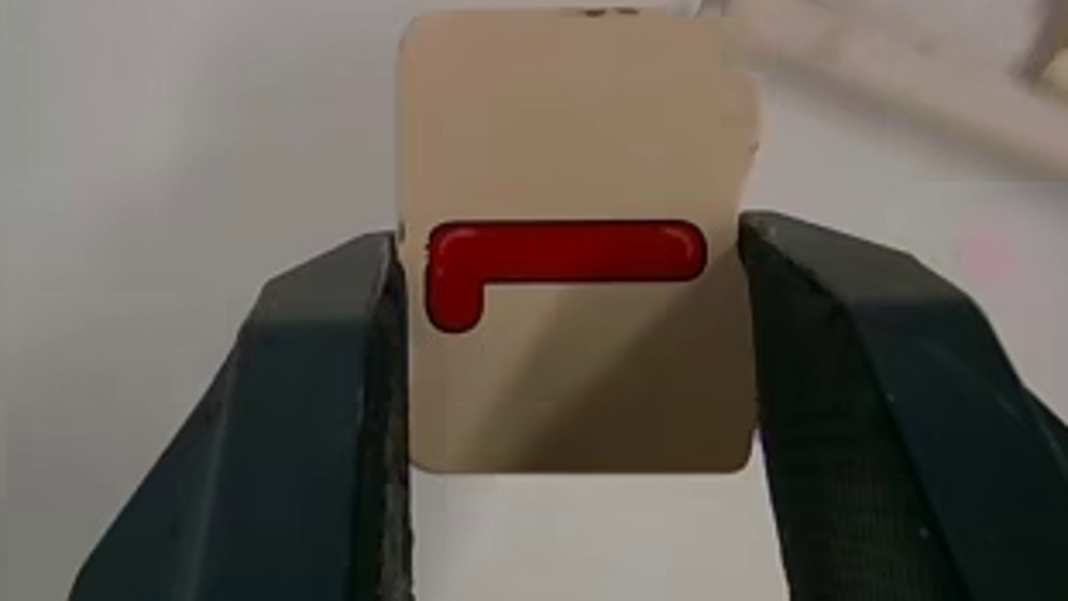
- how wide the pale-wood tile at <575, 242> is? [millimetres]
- 24 millimetres.
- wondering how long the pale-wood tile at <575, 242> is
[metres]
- 0.034 metres.
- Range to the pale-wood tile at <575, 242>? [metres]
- 0.099 metres.
